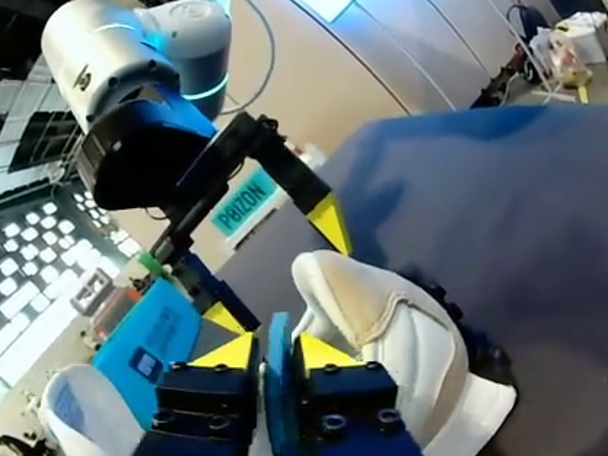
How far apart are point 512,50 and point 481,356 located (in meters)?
2.791

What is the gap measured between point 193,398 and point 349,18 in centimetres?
220.0

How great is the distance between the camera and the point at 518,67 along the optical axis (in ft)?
5.739

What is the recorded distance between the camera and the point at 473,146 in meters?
0.317

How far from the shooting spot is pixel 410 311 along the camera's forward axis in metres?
0.110

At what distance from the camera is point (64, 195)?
552.5 centimetres

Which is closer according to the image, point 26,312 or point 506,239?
point 506,239

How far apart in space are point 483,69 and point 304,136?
1.559m

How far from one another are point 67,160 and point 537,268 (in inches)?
307.92

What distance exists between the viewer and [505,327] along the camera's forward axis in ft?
0.485

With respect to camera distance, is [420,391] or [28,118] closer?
[420,391]

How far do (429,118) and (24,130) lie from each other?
663.9 cm

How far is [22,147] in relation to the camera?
13.275 feet

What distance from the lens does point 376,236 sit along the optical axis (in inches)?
14.08

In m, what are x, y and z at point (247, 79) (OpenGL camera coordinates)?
(-0.378, 1.025, -1.924)

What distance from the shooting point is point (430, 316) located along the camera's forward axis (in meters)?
0.111

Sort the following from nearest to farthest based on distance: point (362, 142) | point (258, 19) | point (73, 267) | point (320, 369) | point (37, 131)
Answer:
1. point (320, 369)
2. point (362, 142)
3. point (258, 19)
4. point (37, 131)
5. point (73, 267)

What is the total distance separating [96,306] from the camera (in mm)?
3001

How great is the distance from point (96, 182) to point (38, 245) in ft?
23.877

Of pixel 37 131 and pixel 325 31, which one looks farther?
pixel 37 131

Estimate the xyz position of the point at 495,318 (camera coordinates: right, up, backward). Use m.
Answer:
(0.119, -0.056, -0.159)

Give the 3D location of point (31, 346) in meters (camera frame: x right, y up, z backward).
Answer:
(-5.391, -2.490, -4.027)

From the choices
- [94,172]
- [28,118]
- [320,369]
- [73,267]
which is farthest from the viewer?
[73,267]
